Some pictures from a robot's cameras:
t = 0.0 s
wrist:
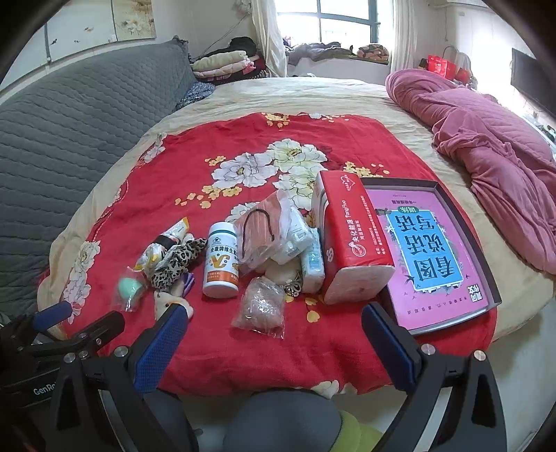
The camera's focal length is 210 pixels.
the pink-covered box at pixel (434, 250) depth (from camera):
29.7 centimeters
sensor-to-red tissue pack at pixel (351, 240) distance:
23.0 centimeters
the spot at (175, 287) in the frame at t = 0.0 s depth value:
26.8 centimeters
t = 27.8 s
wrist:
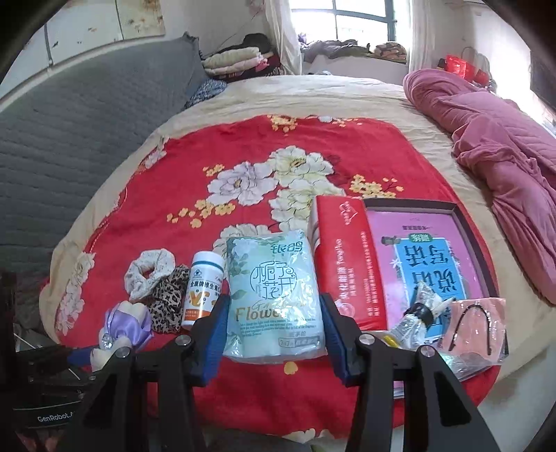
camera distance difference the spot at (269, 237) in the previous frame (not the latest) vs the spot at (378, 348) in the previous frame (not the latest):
17.0 centimeters
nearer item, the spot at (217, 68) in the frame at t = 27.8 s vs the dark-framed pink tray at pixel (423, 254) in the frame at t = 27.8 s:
The dark-framed pink tray at pixel (423, 254) in the frame at t = 27.8 s
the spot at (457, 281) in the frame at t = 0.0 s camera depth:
25.4 centimeters
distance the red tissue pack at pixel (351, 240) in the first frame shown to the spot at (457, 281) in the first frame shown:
22.8 centimeters
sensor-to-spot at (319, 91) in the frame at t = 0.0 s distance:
100.5 centimeters
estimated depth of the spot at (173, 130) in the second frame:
76.7 centimeters
